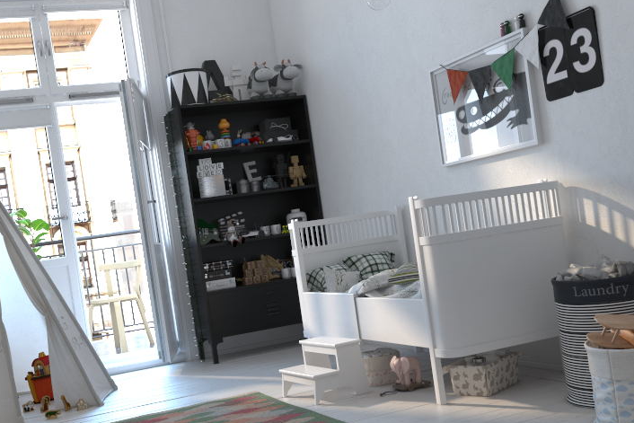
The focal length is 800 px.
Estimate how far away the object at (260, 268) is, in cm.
549.6
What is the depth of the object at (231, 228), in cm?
547.5
